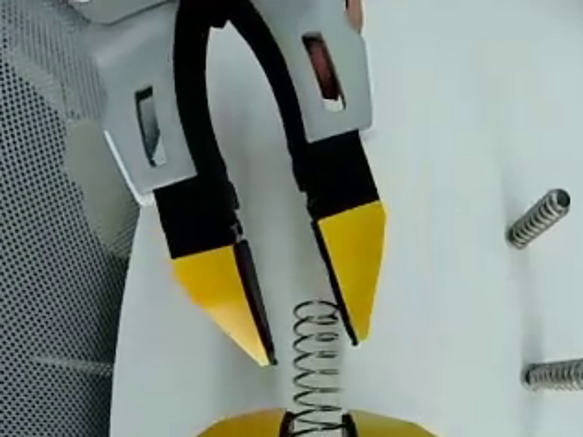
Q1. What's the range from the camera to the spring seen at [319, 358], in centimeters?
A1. 19.4 centimeters

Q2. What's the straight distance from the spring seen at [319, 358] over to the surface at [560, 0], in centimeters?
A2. 48.8 centimeters

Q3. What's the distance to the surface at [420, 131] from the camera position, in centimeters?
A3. 25.6 centimeters

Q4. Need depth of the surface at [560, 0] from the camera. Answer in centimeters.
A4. 33.6 centimeters

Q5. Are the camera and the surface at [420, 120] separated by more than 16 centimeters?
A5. yes

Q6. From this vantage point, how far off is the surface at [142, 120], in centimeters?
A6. 11.1 centimeters

